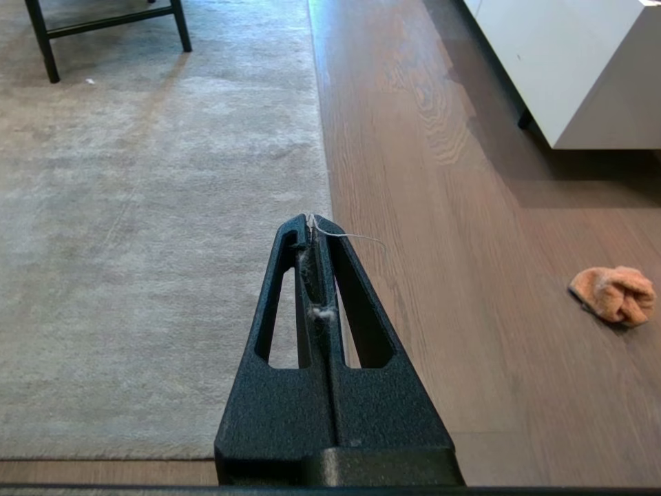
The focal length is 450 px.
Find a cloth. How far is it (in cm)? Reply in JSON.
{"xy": [615, 295], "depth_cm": 79.3}
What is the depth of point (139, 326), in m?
0.81
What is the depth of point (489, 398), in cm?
74.0
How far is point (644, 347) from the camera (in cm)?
79.7
